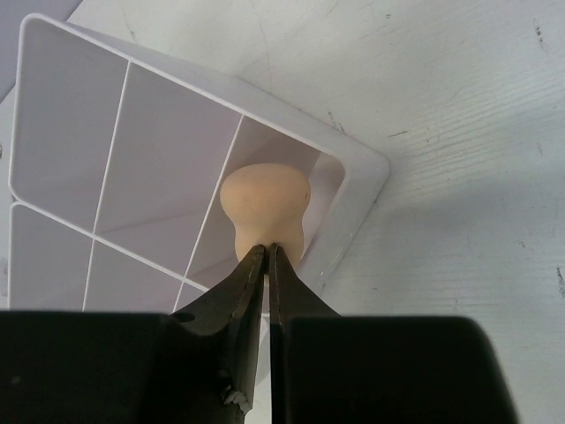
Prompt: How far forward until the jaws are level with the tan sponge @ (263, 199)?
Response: approx. 0.013 metres

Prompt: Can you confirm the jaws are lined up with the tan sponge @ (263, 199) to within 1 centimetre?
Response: nope

